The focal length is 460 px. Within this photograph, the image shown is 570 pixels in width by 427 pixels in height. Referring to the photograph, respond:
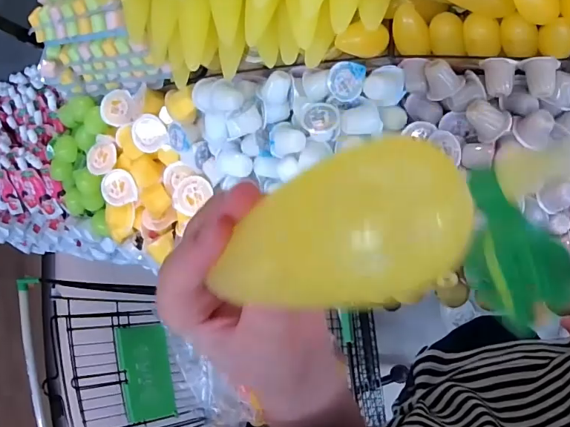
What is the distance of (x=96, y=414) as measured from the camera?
1.03 metres

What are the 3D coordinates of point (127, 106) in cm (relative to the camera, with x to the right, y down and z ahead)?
(-25.6, -16.5, 68.0)

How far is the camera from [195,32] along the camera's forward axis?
0.51 meters

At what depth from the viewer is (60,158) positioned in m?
0.71

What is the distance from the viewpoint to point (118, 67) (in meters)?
0.64

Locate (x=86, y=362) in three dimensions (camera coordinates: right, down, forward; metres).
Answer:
(-0.530, 0.367, 1.057)

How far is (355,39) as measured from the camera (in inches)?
17.78

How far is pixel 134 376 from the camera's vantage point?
1.13m

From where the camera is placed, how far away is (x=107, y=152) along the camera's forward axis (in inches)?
27.19

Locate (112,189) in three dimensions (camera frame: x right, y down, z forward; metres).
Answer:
(-0.278, -0.037, 0.693)

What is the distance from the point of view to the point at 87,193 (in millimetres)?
717

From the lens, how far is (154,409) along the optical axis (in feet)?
3.77
